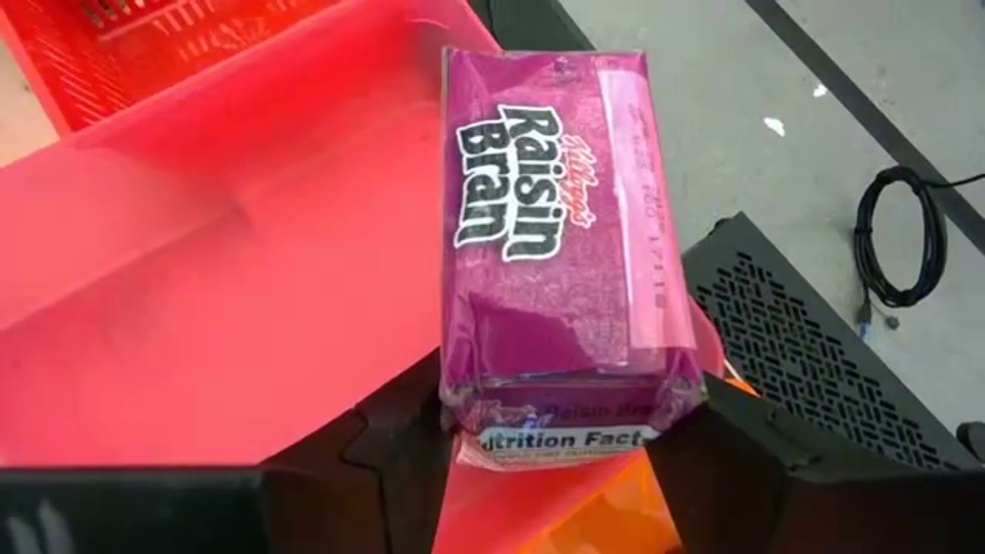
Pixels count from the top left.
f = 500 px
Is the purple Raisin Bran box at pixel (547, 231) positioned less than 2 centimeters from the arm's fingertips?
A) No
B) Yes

A

